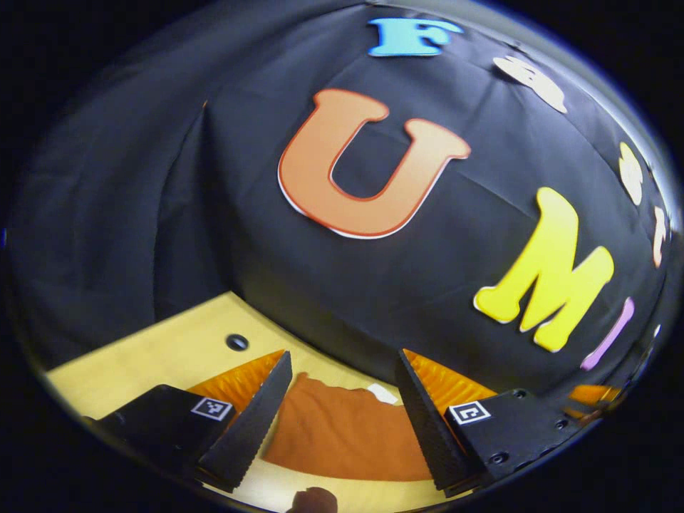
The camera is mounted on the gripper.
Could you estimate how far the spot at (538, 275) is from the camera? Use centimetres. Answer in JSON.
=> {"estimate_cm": 33}
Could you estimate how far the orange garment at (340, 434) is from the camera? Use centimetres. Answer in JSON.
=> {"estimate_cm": 35}
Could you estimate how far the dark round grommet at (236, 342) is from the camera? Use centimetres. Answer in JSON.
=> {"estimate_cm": 48}
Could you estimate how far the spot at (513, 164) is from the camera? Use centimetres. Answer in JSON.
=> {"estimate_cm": 32}
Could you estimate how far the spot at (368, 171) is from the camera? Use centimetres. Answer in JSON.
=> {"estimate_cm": 37}
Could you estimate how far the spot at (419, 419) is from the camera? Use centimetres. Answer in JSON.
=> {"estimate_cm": 7}
